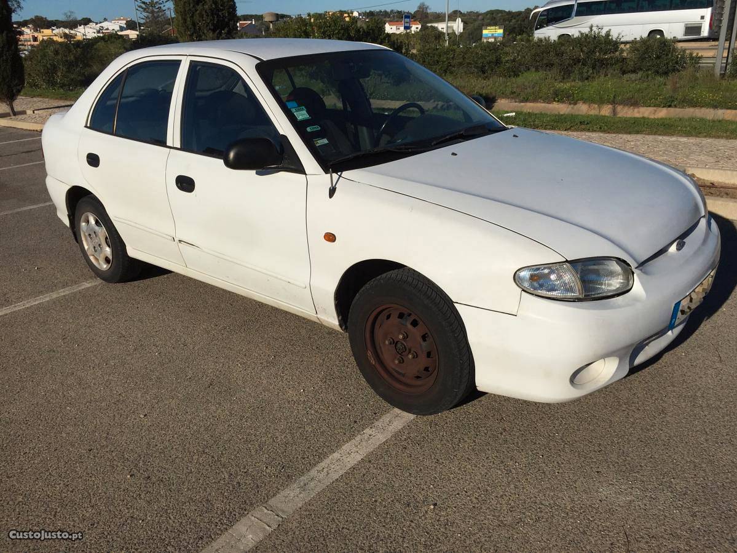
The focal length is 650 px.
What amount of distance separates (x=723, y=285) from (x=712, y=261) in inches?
59.5

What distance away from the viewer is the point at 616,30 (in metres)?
28.0

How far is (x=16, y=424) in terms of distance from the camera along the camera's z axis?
135 inches

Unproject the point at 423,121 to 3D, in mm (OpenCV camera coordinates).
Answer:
(332, -940, 3972)

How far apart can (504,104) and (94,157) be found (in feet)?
34.0

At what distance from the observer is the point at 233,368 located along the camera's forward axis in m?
3.88

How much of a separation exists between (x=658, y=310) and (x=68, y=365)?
131 inches

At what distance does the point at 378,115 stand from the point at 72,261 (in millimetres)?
3378

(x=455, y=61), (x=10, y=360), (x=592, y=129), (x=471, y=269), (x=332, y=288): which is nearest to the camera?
(x=471, y=269)

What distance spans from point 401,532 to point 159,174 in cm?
270

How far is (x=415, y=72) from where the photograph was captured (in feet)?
14.6

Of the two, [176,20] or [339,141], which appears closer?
[339,141]

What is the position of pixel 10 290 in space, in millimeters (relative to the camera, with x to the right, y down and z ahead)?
(-2843, 112, 5204)

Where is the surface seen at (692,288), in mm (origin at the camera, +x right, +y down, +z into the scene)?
(1523, 55, 3077)

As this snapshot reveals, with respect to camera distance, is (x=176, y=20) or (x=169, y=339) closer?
(x=169, y=339)

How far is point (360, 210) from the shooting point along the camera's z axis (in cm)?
316

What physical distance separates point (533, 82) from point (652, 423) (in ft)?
40.5

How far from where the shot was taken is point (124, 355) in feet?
13.5

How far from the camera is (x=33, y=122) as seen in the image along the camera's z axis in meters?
15.2

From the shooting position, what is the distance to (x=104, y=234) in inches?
196

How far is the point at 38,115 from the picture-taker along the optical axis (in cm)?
1639

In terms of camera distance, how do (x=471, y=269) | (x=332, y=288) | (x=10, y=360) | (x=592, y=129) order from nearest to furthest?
1. (x=471, y=269)
2. (x=332, y=288)
3. (x=10, y=360)
4. (x=592, y=129)

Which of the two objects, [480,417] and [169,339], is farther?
[169,339]
